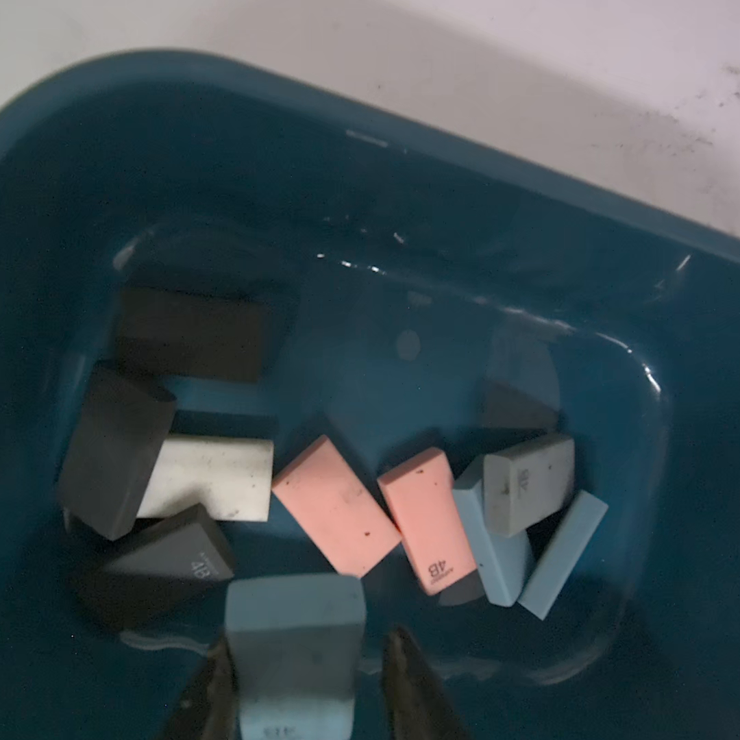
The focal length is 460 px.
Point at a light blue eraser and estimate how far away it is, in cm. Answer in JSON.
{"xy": [294, 660], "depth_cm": 8.4}
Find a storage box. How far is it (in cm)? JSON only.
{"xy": [733, 483], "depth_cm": 16.1}
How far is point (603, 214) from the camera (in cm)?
10.6
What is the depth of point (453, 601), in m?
0.179
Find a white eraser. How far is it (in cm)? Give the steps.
Pixel: (212, 488)
Endpoints: (204, 506), (207, 436)
Apparent size = sqrt((207 - 204)^2 + (506 - 436)^2) = 70 px
Real size ≈ 2.1 cm
Depth = focal length * real size / apparent size = 460 * 2.1 / 70 = 13.8 cm
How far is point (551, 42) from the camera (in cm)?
16.8
